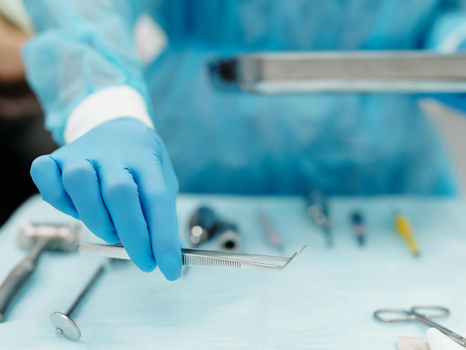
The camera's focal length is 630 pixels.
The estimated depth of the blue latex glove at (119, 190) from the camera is 413 millimetres.
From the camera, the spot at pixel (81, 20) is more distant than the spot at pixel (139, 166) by 98 millimetres.
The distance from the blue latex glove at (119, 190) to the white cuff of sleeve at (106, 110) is 95 millimetres.
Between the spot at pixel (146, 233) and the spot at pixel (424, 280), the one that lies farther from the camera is the spot at pixel (424, 280).
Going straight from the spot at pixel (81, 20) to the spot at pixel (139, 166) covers 173 millimetres.
